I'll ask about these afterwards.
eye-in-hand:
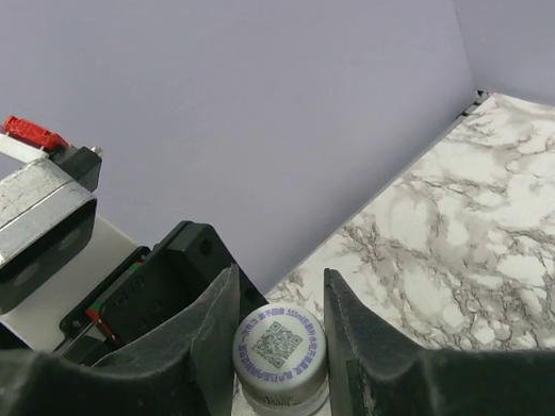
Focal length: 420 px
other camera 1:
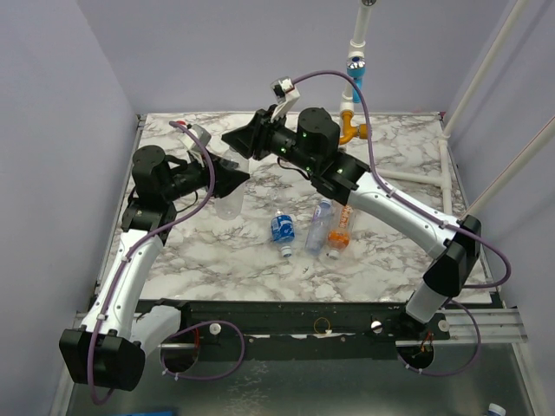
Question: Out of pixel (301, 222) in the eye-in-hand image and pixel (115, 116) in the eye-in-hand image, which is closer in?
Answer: pixel (115, 116) in the eye-in-hand image

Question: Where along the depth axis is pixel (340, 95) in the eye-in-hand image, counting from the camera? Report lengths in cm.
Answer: 64.5

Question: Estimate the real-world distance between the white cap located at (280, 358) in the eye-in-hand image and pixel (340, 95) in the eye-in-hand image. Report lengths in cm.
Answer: 57.9

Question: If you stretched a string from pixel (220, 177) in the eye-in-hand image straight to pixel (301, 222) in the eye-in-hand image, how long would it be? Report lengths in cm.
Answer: 17.2

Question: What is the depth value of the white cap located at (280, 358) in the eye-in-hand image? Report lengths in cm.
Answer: 11.7

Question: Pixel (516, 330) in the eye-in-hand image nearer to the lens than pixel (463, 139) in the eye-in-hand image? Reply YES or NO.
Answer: YES.

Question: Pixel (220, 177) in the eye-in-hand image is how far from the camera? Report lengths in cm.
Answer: 61.4

